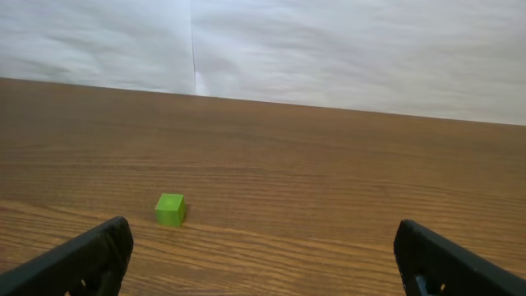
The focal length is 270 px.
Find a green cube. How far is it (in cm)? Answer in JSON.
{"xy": [170, 209], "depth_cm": 30.7}
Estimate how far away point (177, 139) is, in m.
0.484
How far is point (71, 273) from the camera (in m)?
0.069
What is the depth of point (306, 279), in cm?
26.5
